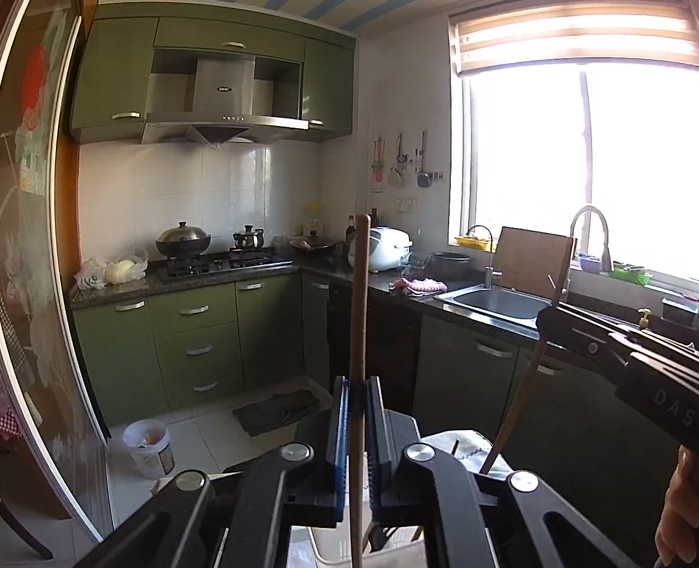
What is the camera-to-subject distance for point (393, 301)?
4.192ft

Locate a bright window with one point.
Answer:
(591, 166)

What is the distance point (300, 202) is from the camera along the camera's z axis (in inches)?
94.06

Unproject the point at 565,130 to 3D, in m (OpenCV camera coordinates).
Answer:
(0.994, -0.737, 1.198)

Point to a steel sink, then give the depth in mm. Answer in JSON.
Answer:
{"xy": [499, 300], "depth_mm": 1257}

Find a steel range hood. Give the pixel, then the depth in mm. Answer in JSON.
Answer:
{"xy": [225, 107], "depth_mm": 1623}

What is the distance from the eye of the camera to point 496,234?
63.18 inches

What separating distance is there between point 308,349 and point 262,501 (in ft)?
6.309

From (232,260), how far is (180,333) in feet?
1.737

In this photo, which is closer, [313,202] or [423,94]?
[423,94]

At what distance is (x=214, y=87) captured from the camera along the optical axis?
5.100 ft

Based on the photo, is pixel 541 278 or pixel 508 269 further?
pixel 508 269

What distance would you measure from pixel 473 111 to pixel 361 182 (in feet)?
2.855

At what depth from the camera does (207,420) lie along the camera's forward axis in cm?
163.8

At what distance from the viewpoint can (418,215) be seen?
1852 millimetres

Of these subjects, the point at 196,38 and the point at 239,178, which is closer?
the point at 196,38

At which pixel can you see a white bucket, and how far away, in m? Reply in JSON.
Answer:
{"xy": [149, 447], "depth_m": 1.118}

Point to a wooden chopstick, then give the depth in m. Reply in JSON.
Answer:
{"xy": [359, 363], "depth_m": 0.119}

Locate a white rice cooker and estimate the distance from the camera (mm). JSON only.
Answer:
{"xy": [390, 248], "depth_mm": 1639}

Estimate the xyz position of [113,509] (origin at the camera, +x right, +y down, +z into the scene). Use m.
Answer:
(-0.988, 0.903, 0.879)

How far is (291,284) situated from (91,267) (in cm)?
113.7

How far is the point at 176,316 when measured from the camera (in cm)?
148.4

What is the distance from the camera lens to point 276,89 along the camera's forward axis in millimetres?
2017
